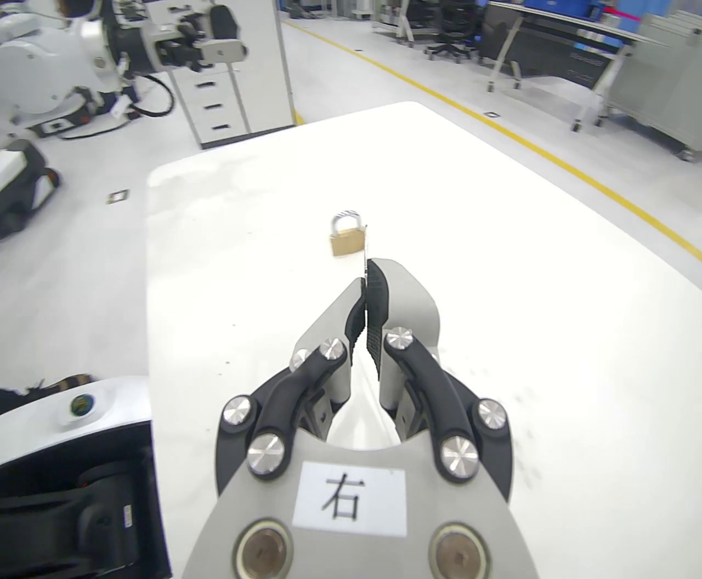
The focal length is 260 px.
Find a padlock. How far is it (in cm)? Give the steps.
Pixel: (347, 242)
Edge pixels: (331, 233), (364, 233)
Size in pixels = 364 - 331 = 33 px
True size ≈ 4.0 cm
Distance from the camera = focal length · true size / size in pixels = 260 · 4.0 / 33 = 31.5 cm
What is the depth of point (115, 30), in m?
0.250
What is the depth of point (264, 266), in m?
0.328
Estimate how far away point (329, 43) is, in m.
4.148
